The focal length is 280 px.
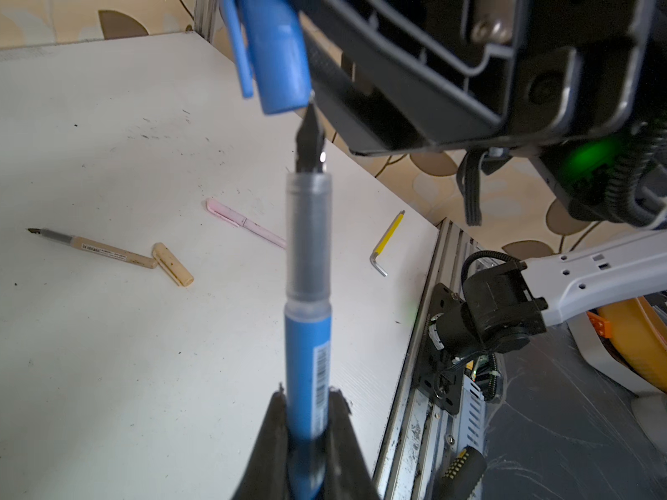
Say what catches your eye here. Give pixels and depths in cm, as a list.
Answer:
- yellow hex key [385, 240]: 51.8 cm
- blue pen cap [279, 56]: 6.1 cm
- pink pen [249, 223]: 39.1 cm
- tan pen [111, 250]: 28.1 cm

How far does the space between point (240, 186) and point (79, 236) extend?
0.21m

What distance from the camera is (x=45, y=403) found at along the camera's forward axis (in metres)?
0.20

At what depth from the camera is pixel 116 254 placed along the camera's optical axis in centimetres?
28.2

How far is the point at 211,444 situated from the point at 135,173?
321 millimetres

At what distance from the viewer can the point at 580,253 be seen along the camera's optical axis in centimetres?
33.2

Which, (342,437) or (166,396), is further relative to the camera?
(166,396)

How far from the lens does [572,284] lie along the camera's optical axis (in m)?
0.32

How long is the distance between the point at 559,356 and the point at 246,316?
0.61 m

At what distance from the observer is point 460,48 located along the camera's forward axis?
0.269 feet

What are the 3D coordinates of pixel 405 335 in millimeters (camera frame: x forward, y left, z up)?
(430, -105, -119)

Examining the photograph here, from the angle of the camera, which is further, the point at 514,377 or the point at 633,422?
the point at 633,422

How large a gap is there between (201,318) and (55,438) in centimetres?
13.9

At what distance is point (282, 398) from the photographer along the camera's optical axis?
0.279ft

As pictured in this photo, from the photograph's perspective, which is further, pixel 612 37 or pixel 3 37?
pixel 3 37

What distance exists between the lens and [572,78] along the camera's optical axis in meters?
0.08

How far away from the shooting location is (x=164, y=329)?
0.27m

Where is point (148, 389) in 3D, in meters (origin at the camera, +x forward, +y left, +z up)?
(0.241, 0.171, -0.121)
